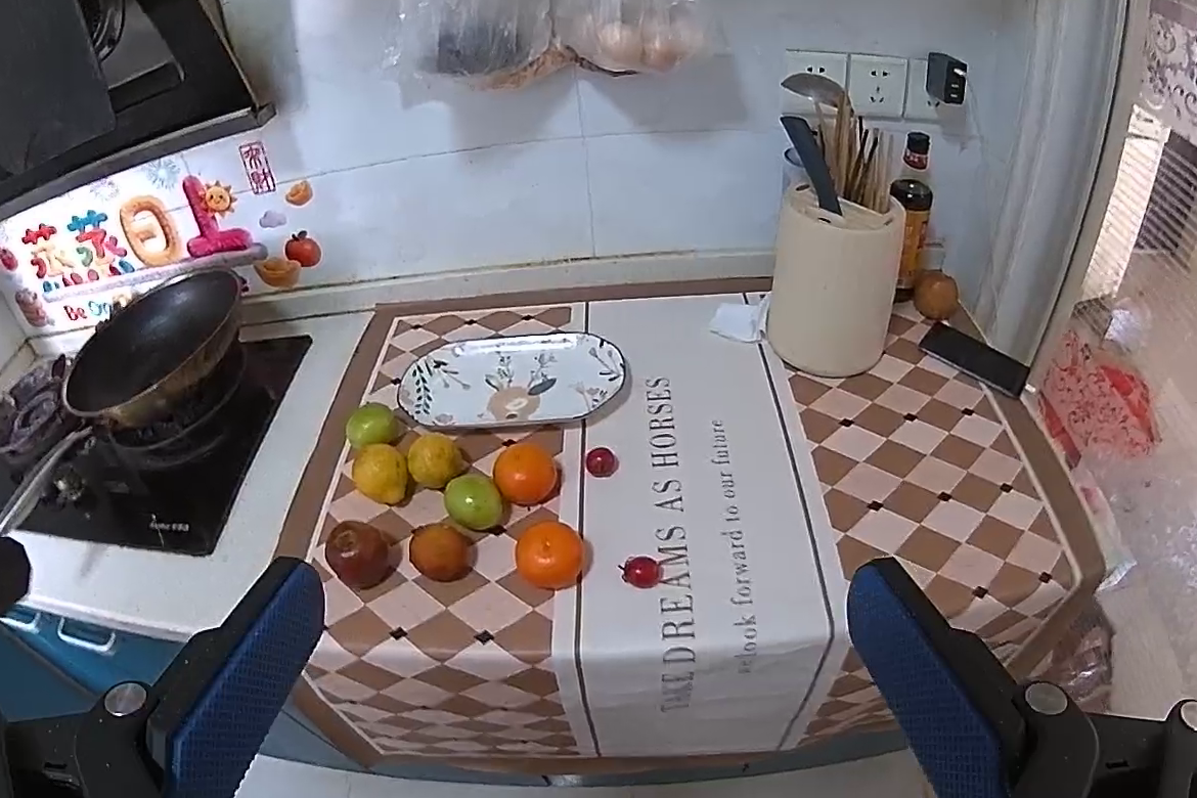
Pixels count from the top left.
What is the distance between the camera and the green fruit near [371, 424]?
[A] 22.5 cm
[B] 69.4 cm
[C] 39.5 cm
B
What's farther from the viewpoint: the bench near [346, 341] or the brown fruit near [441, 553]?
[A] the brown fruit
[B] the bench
B
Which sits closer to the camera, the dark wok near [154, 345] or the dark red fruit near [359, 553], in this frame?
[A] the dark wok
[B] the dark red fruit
B
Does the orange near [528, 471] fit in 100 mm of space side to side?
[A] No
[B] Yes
B
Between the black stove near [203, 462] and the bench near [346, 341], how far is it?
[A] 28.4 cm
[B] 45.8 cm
A
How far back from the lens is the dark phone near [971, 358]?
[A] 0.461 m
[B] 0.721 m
B
